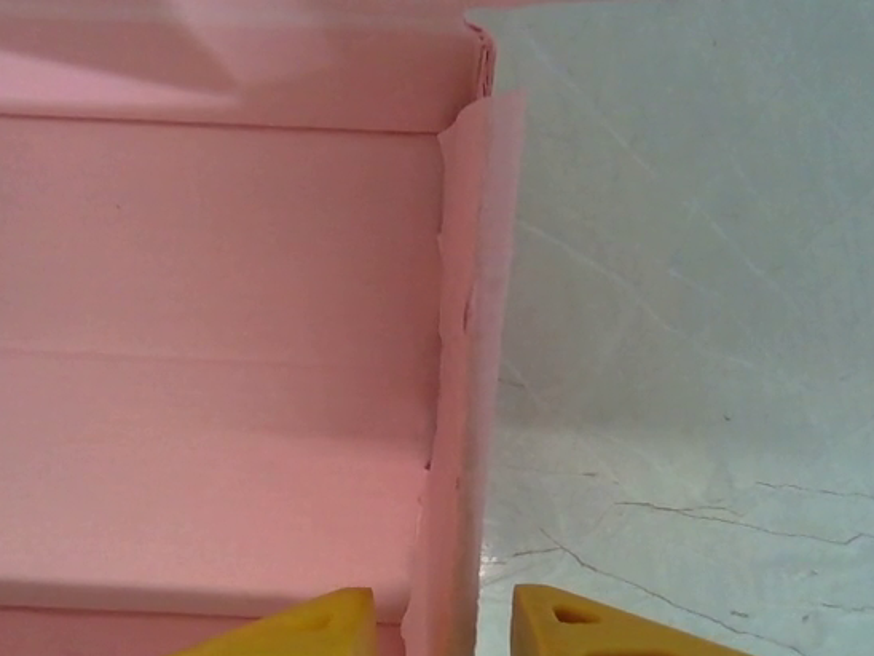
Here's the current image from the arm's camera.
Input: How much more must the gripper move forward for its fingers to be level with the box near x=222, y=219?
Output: 4.7 centimeters
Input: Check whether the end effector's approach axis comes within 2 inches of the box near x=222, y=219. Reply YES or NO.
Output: NO
